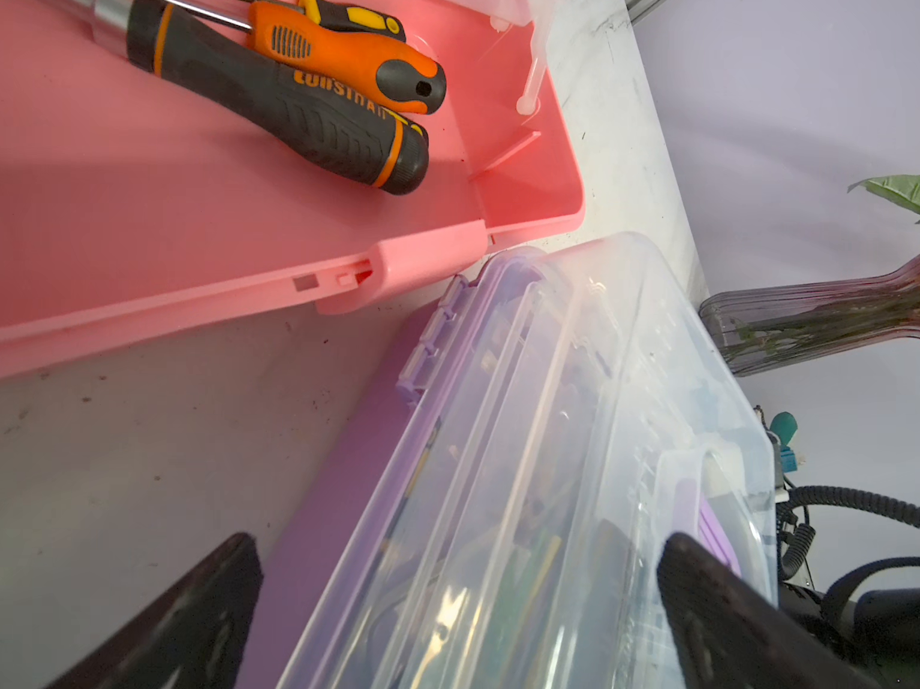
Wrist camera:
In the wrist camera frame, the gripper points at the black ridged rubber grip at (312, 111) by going up.
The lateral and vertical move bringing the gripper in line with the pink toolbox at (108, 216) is 0.122 m to the left and 0.058 m up.
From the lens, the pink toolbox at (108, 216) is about 0.137 m away.
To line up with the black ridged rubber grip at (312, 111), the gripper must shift left.
